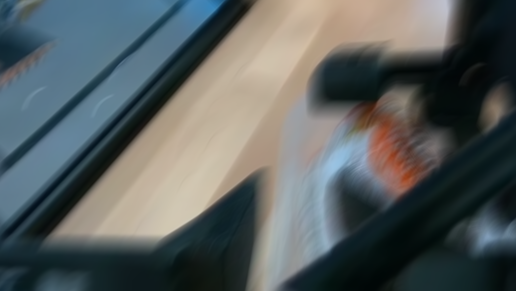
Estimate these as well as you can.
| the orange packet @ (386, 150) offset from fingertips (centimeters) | 4.4 right, then 0.4 up, then 2.5 forward |
